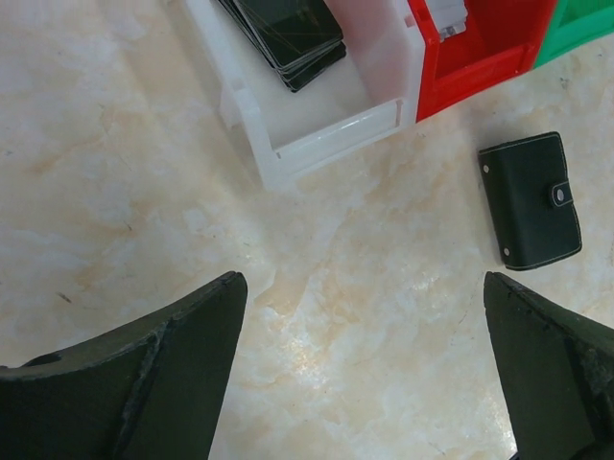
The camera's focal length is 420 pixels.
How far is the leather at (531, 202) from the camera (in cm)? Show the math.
True size ≈ 10.3 cm
Edges: (517, 141), (546, 264)
Apparent size = √((546 − 517)² + (264 − 141)²) = 126 px
Distance from the camera = focal length × true size / apparent size = 420 × 10.3 / 126 = 34.3 cm
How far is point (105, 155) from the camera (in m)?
0.262
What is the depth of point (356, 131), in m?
0.280
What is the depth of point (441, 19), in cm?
32.4
